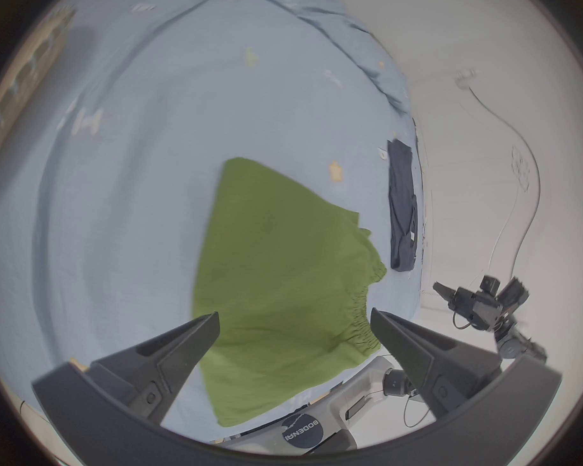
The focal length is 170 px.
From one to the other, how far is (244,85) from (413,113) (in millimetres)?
1186

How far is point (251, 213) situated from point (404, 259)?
1.550ft

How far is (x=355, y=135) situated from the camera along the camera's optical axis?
1.007 ft

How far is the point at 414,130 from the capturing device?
703 millimetres

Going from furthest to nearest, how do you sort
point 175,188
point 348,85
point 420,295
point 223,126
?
point 420,295 → point 348,85 → point 223,126 → point 175,188

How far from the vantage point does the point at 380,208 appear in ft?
1.176

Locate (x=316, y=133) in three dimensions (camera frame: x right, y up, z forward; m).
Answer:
(0.040, 0.159, 0.237)

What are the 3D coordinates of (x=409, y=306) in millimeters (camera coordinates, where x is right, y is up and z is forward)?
(479, -303, 550)

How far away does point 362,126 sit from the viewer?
331 millimetres

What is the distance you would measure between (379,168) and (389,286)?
1.039 feet

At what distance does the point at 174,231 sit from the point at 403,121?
96.2cm

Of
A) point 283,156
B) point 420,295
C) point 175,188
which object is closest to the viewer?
point 175,188

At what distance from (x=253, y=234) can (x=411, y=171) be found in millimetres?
690

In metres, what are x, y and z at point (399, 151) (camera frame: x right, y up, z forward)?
(0.363, 0.277, 0.459)

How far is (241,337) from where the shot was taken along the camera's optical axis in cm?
15.0

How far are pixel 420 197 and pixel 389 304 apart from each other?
560 mm

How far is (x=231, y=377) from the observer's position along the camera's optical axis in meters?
0.136

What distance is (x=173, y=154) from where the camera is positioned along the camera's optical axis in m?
0.125

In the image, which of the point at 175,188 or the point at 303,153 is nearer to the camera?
the point at 175,188

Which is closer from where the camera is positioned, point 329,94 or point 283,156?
point 283,156

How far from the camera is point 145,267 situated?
0.367 feet

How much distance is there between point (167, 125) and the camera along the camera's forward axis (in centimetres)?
11.8

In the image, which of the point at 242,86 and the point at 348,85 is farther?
the point at 348,85
